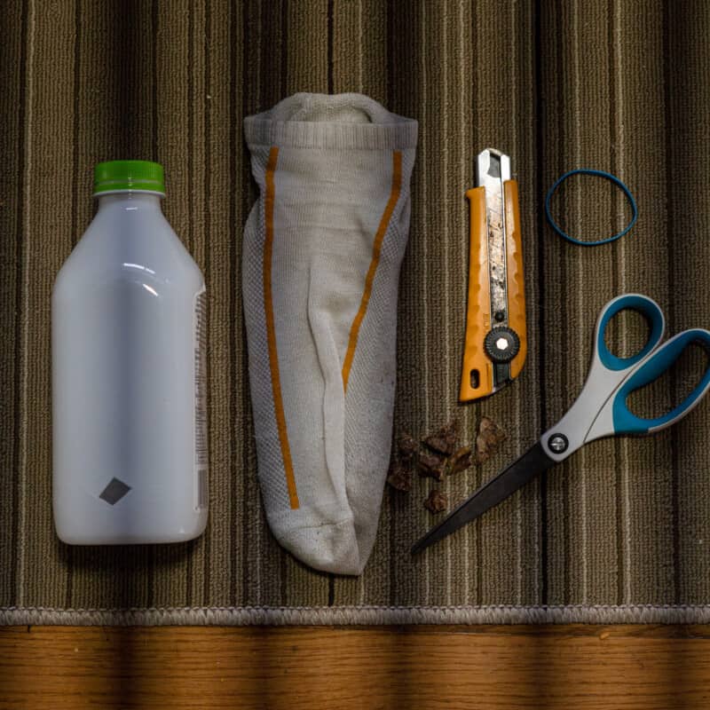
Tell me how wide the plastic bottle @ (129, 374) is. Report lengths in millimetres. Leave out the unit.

85

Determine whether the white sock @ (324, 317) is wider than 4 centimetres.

Yes.

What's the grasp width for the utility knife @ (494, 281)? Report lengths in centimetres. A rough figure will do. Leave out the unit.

3

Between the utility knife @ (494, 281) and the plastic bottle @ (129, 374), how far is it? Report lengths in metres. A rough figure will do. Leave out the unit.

0.22

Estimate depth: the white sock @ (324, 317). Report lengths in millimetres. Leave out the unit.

799

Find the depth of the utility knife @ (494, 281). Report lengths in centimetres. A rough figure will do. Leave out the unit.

81

